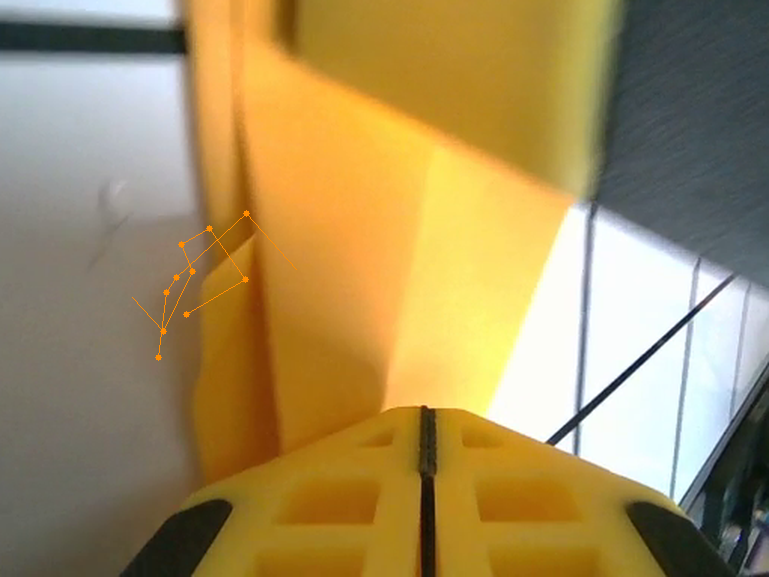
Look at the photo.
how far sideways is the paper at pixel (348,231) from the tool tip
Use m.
left 0.012

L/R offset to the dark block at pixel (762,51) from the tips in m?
right 0.032

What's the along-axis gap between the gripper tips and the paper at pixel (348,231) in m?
0.011

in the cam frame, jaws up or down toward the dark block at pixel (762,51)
up

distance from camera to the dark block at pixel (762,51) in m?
0.058

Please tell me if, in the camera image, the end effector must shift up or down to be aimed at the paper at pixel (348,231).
up

